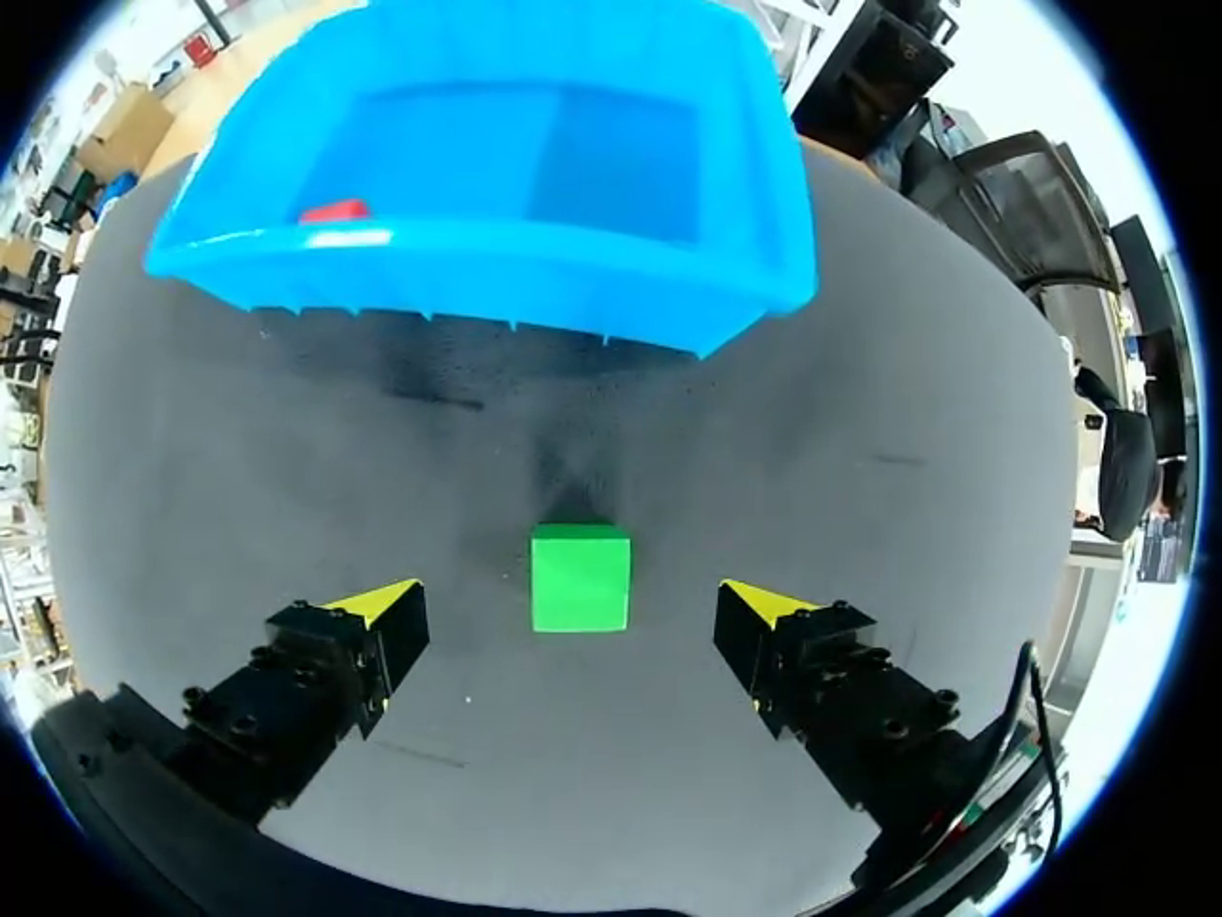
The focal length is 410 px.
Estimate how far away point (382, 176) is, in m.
0.143
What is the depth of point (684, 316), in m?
0.110
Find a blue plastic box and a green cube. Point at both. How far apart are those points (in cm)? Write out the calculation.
Blue plastic box: at (562, 163), depth ≈ 14.7 cm
Green cube: at (579, 562), depth ≈ 11.2 cm
Difference across the image ≈ 15.9 cm
Depth difference = 14.7 − 11.2 = 3.5 cm
Straight-line distance = √(difference across the image² + depth difference²) = √(15.9² + 3.5²) = 16.3 cm
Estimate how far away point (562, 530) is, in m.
0.127
